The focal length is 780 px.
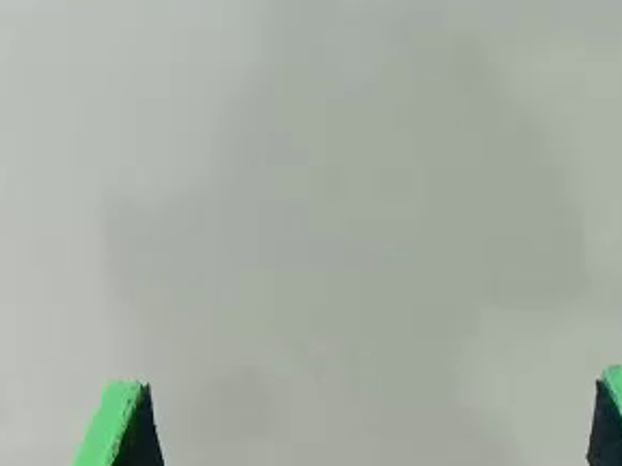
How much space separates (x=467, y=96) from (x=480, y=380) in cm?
9.4

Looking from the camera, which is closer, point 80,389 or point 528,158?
point 528,158

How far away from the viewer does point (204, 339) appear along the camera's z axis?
0.874ft

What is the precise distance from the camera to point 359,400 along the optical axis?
255 mm

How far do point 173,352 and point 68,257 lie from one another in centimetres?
5.3

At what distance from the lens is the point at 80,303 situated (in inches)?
10.87

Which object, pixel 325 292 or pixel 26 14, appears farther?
pixel 26 14

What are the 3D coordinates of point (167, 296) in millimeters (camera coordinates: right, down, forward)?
(-50, 22, 270)

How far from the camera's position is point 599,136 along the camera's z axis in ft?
0.798

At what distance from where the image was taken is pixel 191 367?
0.267m

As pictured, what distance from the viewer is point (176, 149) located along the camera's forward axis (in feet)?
0.892

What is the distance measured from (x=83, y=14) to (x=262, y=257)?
0.382ft

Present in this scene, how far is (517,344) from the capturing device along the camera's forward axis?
0.806 ft

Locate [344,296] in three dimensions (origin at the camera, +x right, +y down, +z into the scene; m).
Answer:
(0.011, 0.021, 0.257)

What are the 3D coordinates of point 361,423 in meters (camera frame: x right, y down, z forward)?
(0.016, 0.063, 0.254)

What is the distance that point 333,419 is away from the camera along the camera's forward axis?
256 mm

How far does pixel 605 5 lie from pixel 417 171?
0.086 m

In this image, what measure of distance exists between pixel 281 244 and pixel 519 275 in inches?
3.11

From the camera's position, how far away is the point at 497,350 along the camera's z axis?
247mm

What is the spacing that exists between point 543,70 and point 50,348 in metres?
0.200
